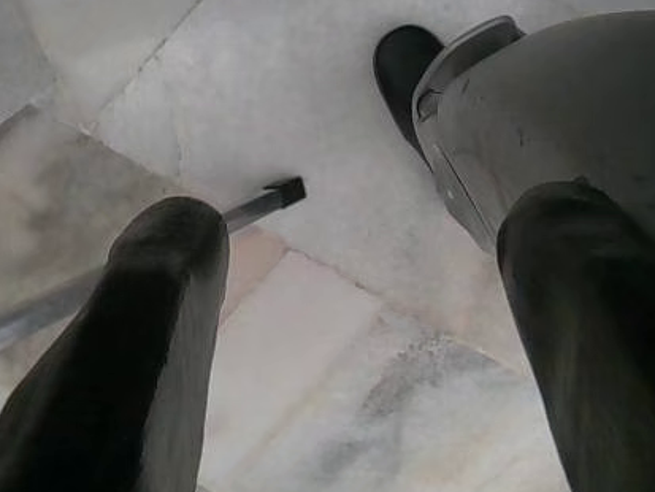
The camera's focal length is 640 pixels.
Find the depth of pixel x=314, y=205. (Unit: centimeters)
About 60.9 centimeters.

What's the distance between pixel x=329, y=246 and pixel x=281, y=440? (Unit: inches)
About 8.9 inches.

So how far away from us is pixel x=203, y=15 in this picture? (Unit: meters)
About 0.557 meters.

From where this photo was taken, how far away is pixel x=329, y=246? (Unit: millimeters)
About 622 millimeters.

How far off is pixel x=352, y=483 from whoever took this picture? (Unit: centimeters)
About 70.8 centimeters.

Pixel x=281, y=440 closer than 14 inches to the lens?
No.

